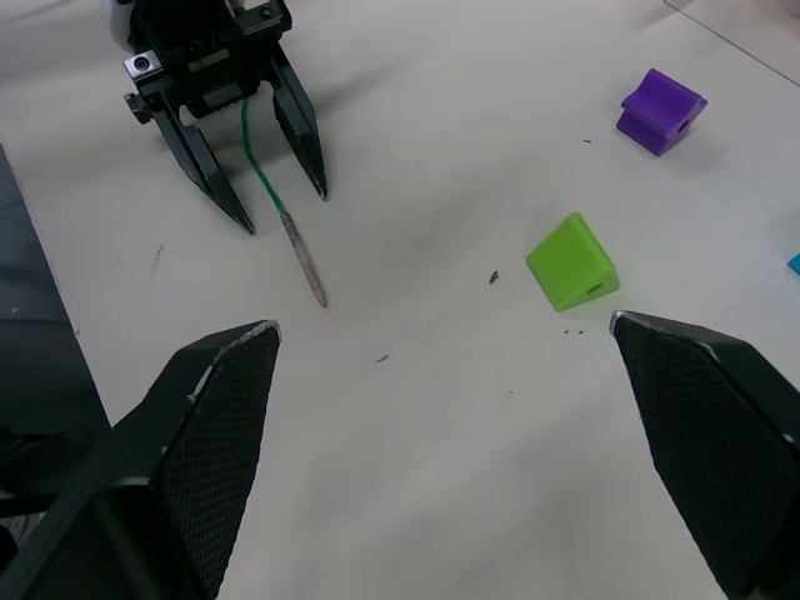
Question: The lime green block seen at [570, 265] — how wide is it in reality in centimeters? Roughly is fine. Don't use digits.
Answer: three centimetres

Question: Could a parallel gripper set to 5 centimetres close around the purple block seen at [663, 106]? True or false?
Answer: true

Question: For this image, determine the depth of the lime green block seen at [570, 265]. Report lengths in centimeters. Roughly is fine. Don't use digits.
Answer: twenty centimetres

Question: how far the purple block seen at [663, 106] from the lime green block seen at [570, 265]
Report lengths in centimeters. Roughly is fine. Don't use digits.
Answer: eleven centimetres

